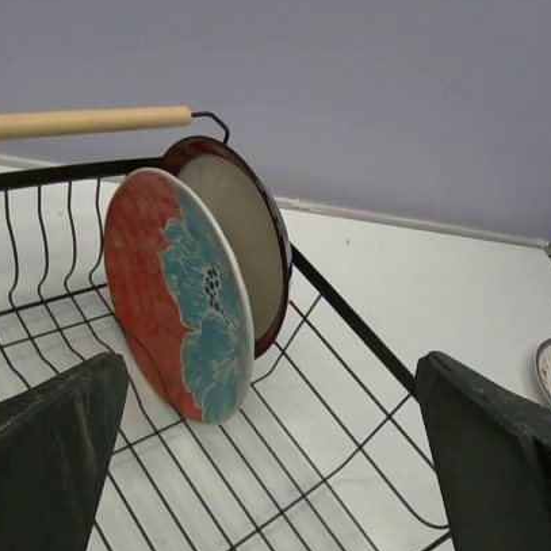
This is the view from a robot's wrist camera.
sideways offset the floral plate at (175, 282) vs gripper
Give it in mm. left 90 mm
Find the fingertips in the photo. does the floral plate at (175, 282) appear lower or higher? higher
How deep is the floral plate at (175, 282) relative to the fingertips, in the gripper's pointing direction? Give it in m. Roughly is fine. 0.21 m
